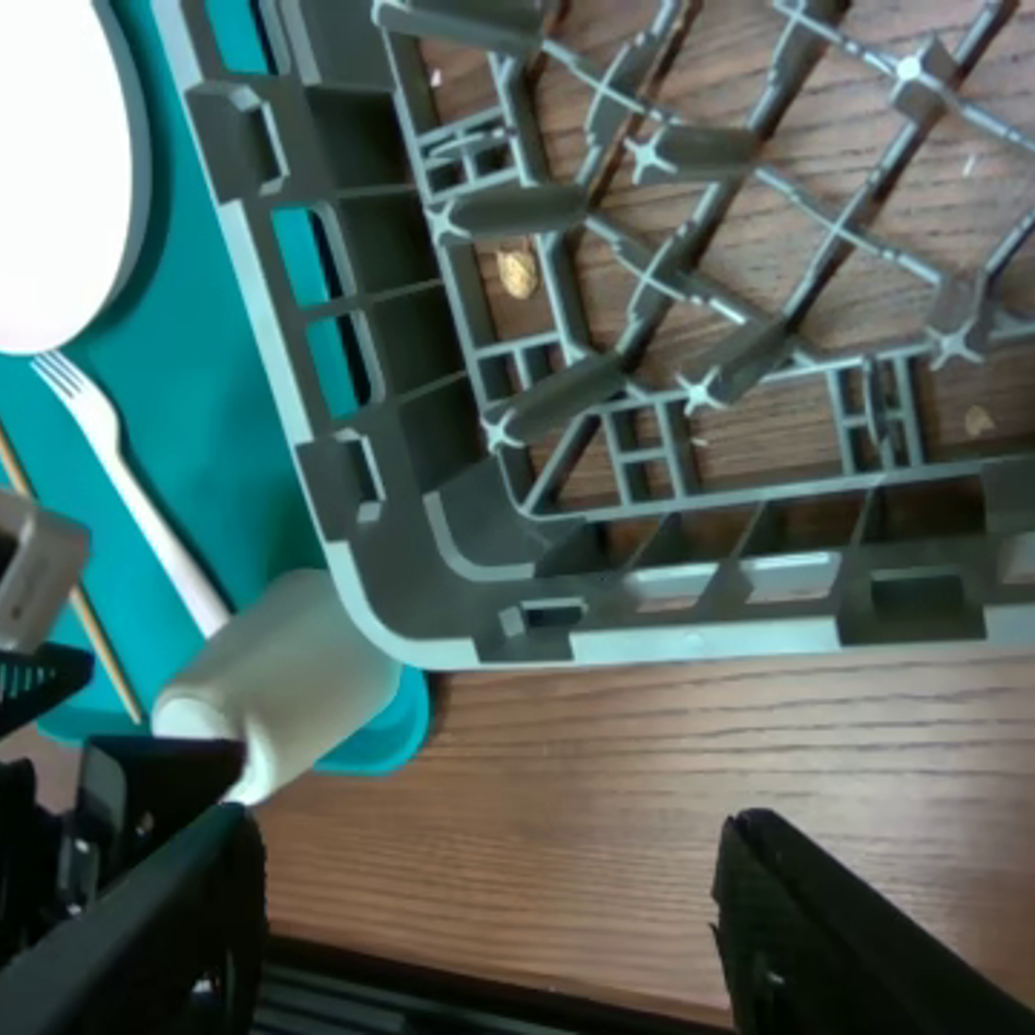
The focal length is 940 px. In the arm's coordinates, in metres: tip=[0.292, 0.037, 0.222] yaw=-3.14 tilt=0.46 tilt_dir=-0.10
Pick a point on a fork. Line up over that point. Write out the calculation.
Fork: pixel (79, 392)
Where the gripper would land: (821, 383)
Error right in the picture ~ -0.324 m
Error up in the picture ~ -0.041 m
Picture right, in the arm's axes = (cos(yaw), sin(yaw)) = (cos(-3.14), sin(-3.14)) = (-1.000, -0.002)
Picture up, in the arm's axes = (-sin(yaw), cos(yaw)) = (0.002, -1.000)
Move = error right * picture right + error up * picture up = -0.324 * (-1.000, -0.002) + (-0.041) * (0.002, -1.000) = (0.324, 0.042) m
Target = tip + move = (0.292, 0.037) + (0.324, 0.042) = (0.616, 0.079) m
Length of the move = sqrt(0.324**2 + 0.042**2) = 0.327 m
Already lined up (within 0.02 m)? 0.327 >= 0.02, so no
